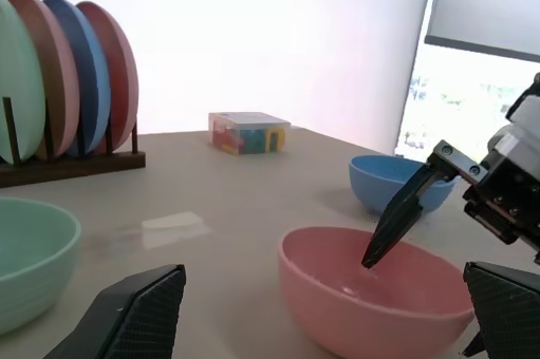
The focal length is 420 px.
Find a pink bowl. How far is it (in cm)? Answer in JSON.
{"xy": [370, 293], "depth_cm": 31.3}
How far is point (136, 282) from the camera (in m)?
0.085
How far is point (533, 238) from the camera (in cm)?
23.5
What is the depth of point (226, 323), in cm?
28.5
